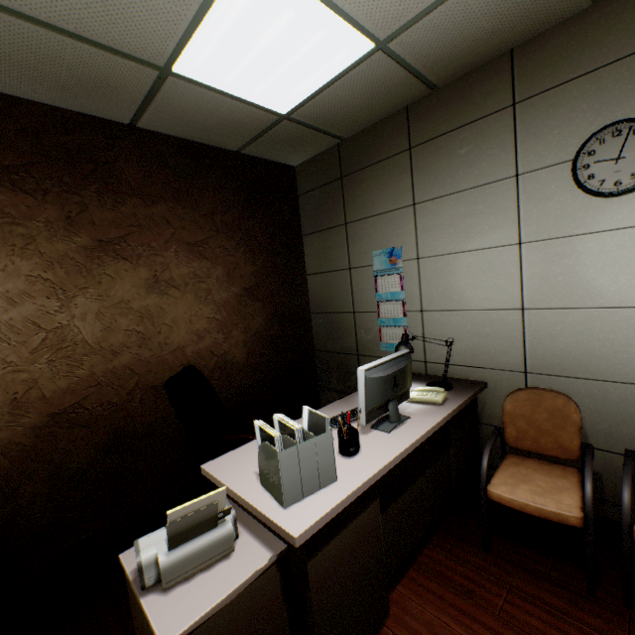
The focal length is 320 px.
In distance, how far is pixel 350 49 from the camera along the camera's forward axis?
81.2 inches

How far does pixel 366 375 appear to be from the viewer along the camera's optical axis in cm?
180

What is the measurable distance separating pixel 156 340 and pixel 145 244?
835 millimetres

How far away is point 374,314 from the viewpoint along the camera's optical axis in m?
3.36

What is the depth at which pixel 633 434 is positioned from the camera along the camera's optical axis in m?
2.05

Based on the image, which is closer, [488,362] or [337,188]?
[488,362]

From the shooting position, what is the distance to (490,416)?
8.73ft

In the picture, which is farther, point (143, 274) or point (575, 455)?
point (143, 274)

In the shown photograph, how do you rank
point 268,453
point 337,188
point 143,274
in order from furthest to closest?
point 337,188 > point 143,274 > point 268,453

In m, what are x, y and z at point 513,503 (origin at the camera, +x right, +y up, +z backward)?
(1.14, -1.08, -1.85)

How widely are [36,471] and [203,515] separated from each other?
188 centimetres

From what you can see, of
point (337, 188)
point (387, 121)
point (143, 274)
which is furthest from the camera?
point (337, 188)

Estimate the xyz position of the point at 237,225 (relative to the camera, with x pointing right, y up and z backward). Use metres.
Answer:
(-0.84, 0.97, -3.35)

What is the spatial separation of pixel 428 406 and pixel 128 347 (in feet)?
7.89

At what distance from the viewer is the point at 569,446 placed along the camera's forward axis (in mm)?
2043

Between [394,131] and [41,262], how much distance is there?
305 centimetres

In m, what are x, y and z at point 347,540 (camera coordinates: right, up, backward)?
(0.14, -1.02, -1.46)

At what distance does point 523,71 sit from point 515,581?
10.6ft

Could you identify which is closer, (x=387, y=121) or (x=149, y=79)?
(x=149, y=79)

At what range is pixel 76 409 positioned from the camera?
2.39 metres

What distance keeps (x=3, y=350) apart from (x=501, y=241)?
142 inches

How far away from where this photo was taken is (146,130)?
2.74 meters

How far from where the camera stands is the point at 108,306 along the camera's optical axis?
8.32 ft
